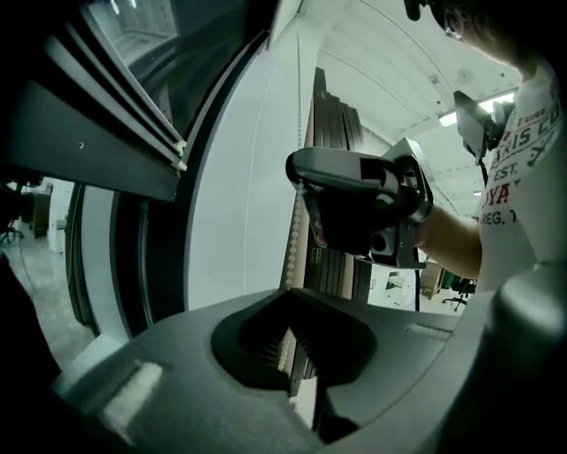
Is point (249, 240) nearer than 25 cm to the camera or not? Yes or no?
No.
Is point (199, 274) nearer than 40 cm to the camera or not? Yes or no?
Yes.
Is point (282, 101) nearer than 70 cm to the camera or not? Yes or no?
Yes.
